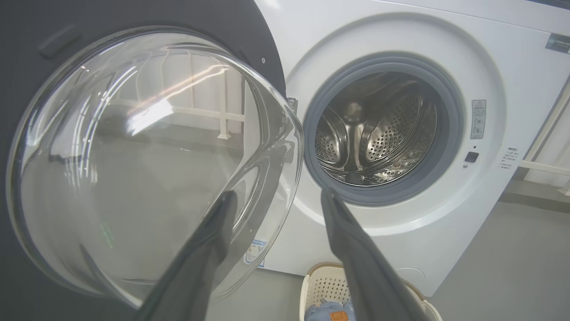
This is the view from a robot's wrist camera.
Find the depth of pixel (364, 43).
0.380m

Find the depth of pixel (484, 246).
0.845m

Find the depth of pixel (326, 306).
0.488m

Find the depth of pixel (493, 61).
0.352m

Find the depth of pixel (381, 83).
0.411m

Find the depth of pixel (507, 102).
0.373m

